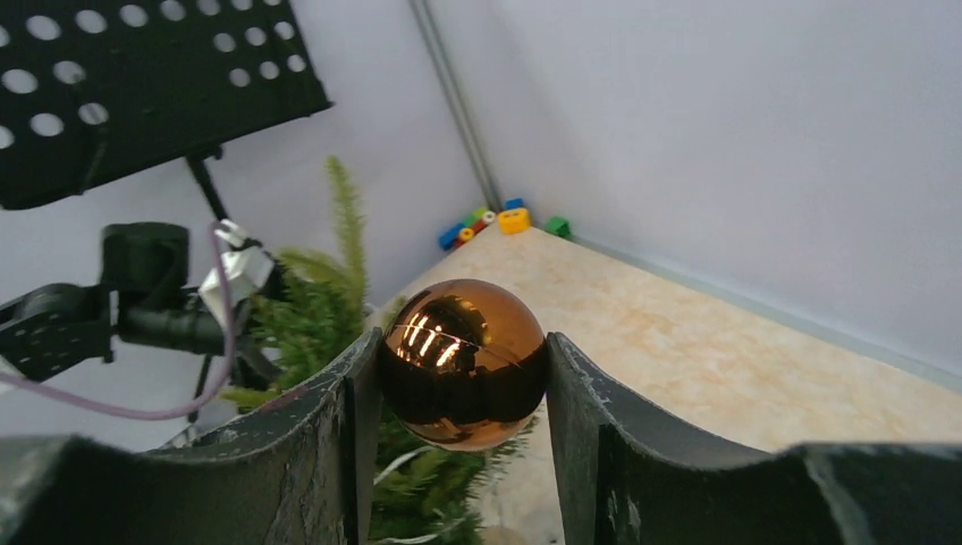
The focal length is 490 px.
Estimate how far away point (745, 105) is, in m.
0.537
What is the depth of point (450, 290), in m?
0.133
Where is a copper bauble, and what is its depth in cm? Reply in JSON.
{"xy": [462, 357], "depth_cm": 11.9}
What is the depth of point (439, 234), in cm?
105.1
